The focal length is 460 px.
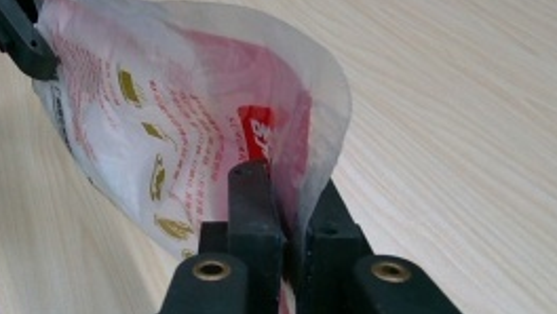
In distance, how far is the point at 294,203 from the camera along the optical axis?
90mm

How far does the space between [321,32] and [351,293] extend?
42.3 centimetres

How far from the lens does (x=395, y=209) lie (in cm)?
32.6

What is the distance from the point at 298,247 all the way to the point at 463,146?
312mm

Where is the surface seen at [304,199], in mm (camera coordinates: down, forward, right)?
(8, 87, 5)

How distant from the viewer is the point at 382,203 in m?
0.329

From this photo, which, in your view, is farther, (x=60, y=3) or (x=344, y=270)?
(x=60, y=3)

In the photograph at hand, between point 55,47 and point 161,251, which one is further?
point 161,251

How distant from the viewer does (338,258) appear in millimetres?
79

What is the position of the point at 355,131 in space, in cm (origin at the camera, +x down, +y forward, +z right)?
(-2.0, 37.6, 6.1)

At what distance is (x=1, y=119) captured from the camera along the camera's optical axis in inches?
15.62

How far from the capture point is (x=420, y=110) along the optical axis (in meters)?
0.391

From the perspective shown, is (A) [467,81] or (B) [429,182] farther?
(A) [467,81]

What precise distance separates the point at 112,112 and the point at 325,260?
4.95 inches

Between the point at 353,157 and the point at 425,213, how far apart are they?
6.8 cm

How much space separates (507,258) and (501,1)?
1.019ft

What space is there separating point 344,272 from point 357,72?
14.36 inches

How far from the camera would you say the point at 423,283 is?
2.76 inches

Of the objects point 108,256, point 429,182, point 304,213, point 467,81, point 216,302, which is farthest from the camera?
point 467,81

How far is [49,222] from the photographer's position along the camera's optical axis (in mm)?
320

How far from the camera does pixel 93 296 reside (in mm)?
282

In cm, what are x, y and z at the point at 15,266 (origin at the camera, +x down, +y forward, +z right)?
(7.5, 29.6, -18.0)

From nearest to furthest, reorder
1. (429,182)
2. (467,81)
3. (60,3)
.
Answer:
(60,3) < (429,182) < (467,81)
